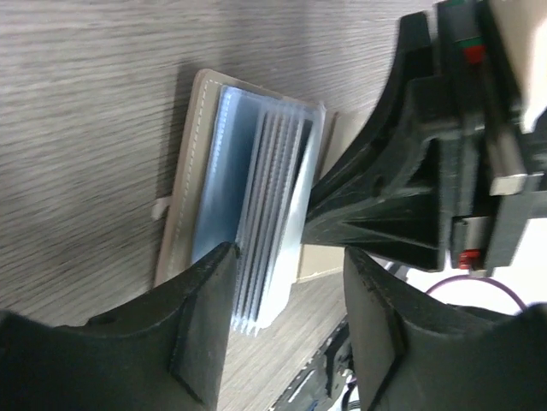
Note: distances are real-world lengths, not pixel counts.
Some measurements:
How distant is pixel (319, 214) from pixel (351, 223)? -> 0.6 in.
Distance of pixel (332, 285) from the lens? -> 11.9 in.
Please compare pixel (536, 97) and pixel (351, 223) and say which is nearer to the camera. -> Pixel (536, 97).
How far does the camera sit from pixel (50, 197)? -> 4.2 in.
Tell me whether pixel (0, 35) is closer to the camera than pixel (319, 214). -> Yes.
